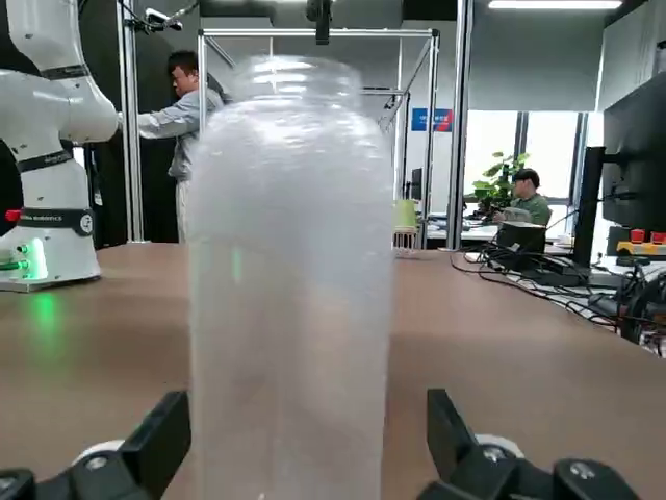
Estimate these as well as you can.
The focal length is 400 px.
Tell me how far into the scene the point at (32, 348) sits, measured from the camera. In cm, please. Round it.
About 48 centimetres.

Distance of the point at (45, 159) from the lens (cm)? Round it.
About 74 centimetres from the camera.

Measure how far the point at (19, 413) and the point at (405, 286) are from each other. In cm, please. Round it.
That's roughly 68 centimetres.

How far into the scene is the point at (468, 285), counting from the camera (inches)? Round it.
Its depth is about 35 inches.

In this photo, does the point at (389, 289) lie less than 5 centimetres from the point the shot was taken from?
no

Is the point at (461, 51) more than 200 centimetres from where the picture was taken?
no

